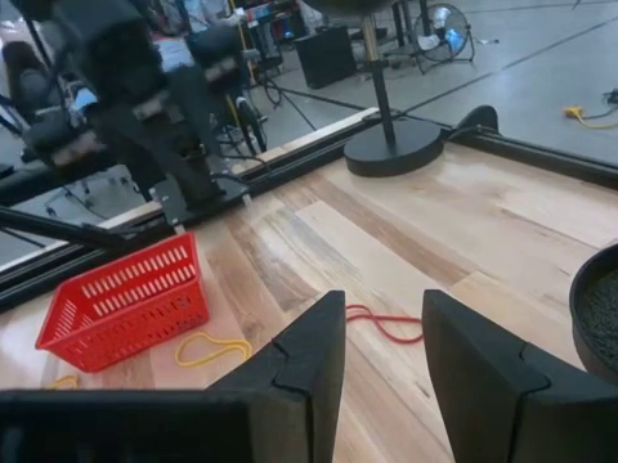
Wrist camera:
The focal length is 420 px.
Edge to edge, how wide is the red basket? Answer: 15.6 centimetres
